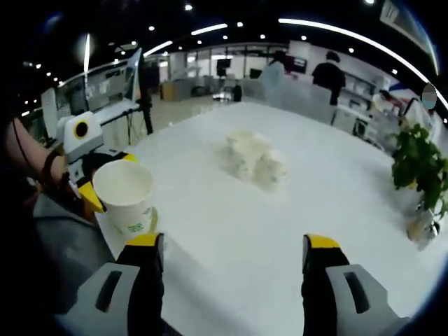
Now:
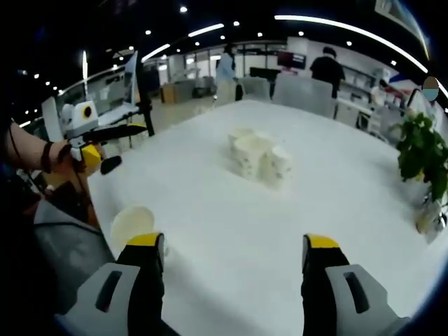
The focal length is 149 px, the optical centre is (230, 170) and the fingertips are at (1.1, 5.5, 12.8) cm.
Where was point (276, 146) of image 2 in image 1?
[273, 150]
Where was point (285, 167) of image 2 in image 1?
[281, 171]
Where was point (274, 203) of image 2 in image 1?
[269, 205]
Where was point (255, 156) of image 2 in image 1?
[252, 159]
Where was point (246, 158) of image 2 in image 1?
[243, 160]
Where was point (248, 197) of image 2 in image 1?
[244, 199]
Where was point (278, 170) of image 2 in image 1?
[274, 174]
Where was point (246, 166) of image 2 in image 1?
[242, 169]
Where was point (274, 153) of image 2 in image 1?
[270, 157]
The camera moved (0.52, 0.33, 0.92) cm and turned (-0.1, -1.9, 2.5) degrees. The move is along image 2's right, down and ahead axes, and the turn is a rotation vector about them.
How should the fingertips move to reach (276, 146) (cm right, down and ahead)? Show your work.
In image 1: (273, 150)
Lens distortion: small
With the camera's turn undone = (273, 150) rotated by (0.1, 1.9, -2.5) degrees = (277, 148)
Shift in y = 148 - 146 = 2 px, too small to triangulate
Estimated depth: about 31.2 cm
Right of the camera: about 9.9 cm
Down from the camera: about -5.2 cm
From the fingertips = (right, down, depth) - fingertips = (9.9, -5.2, 31.2) - (1.1, 5.5, 12.8) = (8.8, -10.7, 18.4) cm
Between the fingers? no
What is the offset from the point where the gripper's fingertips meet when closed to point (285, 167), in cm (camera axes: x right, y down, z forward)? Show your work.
In image 1: (281, 171)
Lens distortion: small
With the camera's turn undone = (281, 171) rotated by (0.1, 1.9, -2.5) degrees = (287, 168)
Shift in x = 287 - 285 = 2 px, too small to triangulate
Estimated depth: about 29.6 cm
Right of the camera: about 11.3 cm
Down from the camera: about -0.6 cm
From the fingertips = (right, down, depth) - fingertips = (11.3, -0.6, 29.6) - (1.1, 5.5, 12.8) = (10.2, -6.1, 16.8) cm
Between the fingers? no
